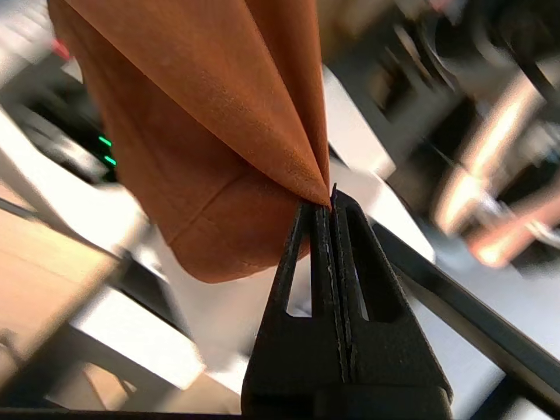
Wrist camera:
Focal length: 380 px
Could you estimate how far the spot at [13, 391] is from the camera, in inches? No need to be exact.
In camera coordinates, the spot at [13, 391] has a depth of 17 in.
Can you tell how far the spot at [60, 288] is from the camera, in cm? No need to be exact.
The distance between the lens and the spot at [60, 288] is 117 cm.
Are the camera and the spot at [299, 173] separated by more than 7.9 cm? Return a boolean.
True
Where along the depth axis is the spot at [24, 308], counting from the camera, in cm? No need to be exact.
Looking through the camera, the spot at [24, 308] is about 115 cm away.
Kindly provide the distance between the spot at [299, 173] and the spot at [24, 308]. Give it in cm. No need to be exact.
The direct distance between the spot at [299, 173] and the spot at [24, 308] works out to 131 cm.
